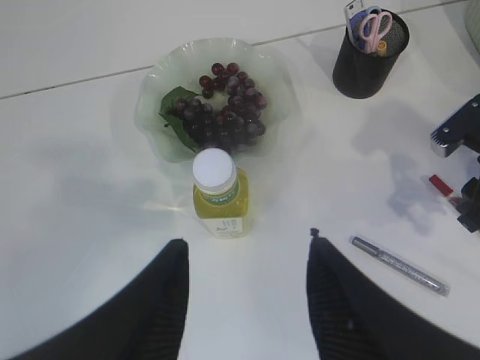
Horizontally, the bottle at (220, 187) is offset from the gripper to the left.
Looking through the camera, the bottle at (220, 187) is about 13.1 inches away.
